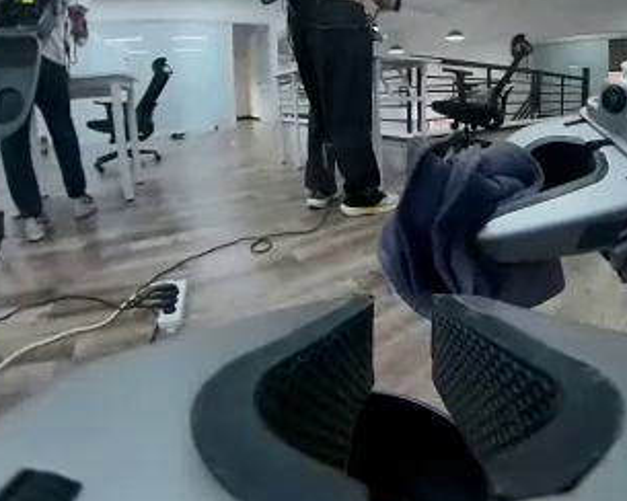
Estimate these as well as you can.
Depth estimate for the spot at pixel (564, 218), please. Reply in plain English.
Close to 11 centimetres.
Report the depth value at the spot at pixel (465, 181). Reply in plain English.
12 centimetres, roughly.
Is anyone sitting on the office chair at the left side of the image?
No, it is unoccupied.
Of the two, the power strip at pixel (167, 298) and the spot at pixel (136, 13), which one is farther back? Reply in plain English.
The spot at pixel (136, 13).
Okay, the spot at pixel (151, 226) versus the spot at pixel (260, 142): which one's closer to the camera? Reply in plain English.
Pretty sure it's the spot at pixel (151, 226).
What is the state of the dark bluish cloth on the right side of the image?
The cloth is bunched up and hanging in loose folds.
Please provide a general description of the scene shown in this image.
The image shows a bright indoor workspace with a wood-patterned floor, desks, and black office chairs. Two people in dark trousers are standing in the background, and cables run across the floor. In the foreground is a gripper with textured pads, while a light-coloured mechanical part at the right has a dark bluish cloth against it.
